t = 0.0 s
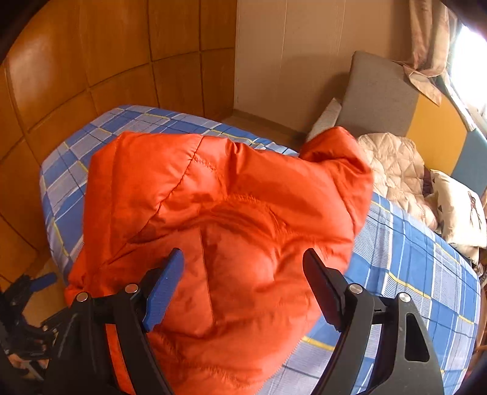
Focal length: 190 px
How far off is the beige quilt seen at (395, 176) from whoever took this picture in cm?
58.2 centimeters

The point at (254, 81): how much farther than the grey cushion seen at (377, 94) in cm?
62.8 centimeters

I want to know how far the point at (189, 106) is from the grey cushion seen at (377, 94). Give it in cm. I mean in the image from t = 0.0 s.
112.1 centimeters

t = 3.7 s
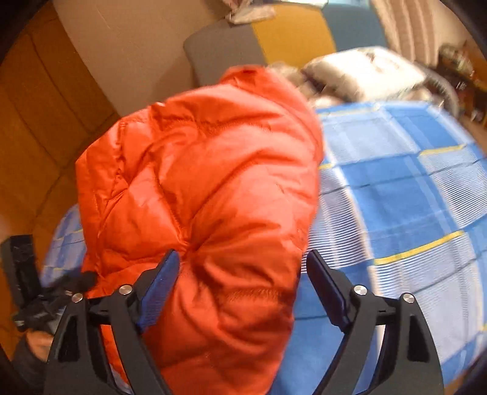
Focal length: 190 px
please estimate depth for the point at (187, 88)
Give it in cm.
110.7 centimeters

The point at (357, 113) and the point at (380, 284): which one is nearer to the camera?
The point at (380, 284)

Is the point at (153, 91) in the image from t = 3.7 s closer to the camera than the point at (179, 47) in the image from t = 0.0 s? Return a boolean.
False

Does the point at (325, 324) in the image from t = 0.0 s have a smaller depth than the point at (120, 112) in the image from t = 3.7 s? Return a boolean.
True

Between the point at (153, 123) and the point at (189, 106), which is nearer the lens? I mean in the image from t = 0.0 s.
The point at (153, 123)

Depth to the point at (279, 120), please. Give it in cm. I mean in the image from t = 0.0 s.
135.0 centimeters

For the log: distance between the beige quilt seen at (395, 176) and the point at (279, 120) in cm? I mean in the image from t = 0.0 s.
99.8 centimeters

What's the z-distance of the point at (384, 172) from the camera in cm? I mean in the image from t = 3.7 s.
19.8 centimeters

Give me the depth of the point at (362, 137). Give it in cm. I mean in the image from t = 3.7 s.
24.6 centimeters

